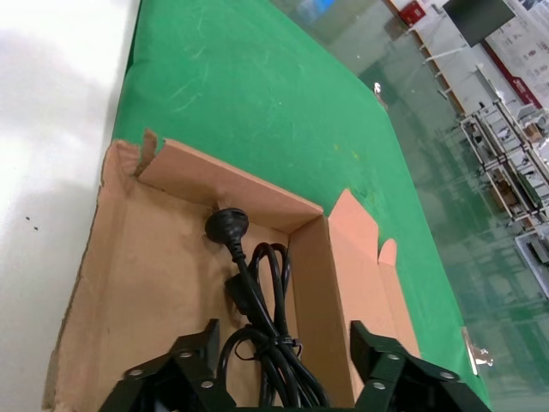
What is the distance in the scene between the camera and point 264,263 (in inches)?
12.83

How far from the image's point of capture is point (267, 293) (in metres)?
0.312

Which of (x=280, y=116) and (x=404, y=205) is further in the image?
(x=404, y=205)

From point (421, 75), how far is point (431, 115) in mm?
1226

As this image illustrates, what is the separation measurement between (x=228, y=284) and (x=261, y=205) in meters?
0.081

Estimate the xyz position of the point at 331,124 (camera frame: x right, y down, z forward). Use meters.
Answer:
(0.095, -0.142, 0.578)

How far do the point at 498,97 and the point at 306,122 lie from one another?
5994 mm

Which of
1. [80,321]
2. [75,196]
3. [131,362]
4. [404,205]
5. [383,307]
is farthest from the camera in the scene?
[404,205]

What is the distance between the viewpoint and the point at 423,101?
458.7 centimetres

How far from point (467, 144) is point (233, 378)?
19.442ft

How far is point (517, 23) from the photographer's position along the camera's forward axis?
5409 mm

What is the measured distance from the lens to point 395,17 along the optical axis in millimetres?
5933

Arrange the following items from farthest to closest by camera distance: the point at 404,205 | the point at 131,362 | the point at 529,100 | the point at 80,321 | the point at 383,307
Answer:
1. the point at 529,100
2. the point at 404,205
3. the point at 383,307
4. the point at 131,362
5. the point at 80,321

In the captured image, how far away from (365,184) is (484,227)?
3792 mm

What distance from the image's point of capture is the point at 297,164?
450mm

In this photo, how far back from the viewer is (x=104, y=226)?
208 millimetres

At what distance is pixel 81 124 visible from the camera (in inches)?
11.00

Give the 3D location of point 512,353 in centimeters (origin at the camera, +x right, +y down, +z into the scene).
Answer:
(179.8, 110.8, 252.5)

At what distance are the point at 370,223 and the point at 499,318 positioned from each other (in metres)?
2.940

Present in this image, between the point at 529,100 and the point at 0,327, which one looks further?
the point at 529,100

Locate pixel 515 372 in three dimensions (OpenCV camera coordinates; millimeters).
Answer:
(1736, 1197, 2404)

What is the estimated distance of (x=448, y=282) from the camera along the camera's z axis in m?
0.613
